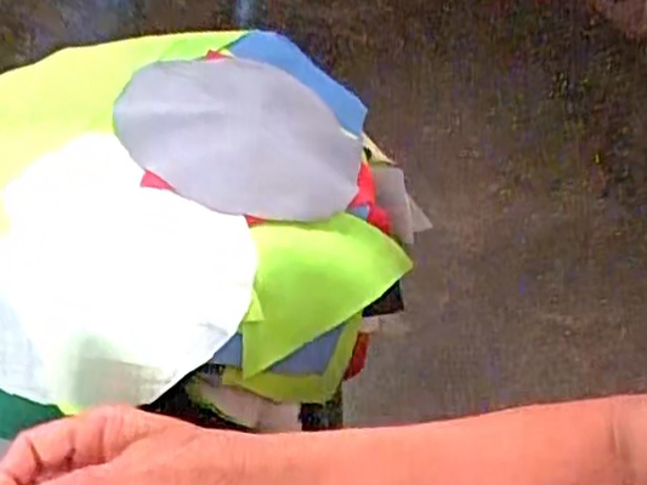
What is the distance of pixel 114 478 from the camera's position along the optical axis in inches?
15.28

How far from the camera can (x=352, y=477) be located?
0.42m

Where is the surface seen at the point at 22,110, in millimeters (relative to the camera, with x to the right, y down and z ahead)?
(-241, -105, 669)

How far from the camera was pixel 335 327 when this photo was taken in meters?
0.57

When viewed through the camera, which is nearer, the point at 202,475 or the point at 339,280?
the point at 202,475

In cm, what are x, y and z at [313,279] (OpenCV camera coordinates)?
(-0.7, 2.5, 56.3)

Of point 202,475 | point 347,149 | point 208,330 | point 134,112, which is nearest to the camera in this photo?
point 202,475

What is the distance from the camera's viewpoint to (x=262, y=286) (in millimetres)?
525

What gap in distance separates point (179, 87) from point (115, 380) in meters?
0.26

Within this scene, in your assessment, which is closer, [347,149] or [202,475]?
[202,475]

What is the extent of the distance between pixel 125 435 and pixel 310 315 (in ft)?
0.59

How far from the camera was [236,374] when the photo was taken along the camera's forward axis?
0.51 meters

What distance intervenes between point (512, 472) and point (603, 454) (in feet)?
0.15

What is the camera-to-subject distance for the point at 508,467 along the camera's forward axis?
424 millimetres

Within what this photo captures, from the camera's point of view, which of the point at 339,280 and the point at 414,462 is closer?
the point at 414,462

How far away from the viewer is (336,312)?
570mm

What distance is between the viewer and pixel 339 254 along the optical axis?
23.25 inches

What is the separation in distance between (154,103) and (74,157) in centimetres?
9.5

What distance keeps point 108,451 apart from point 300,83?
417 mm

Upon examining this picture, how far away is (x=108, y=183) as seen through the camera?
543 millimetres

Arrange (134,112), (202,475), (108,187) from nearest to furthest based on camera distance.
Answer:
(202,475) → (108,187) → (134,112)

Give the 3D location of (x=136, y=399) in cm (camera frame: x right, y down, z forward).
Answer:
(-10.6, 8.9, 47.2)

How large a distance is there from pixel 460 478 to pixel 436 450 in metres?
0.02
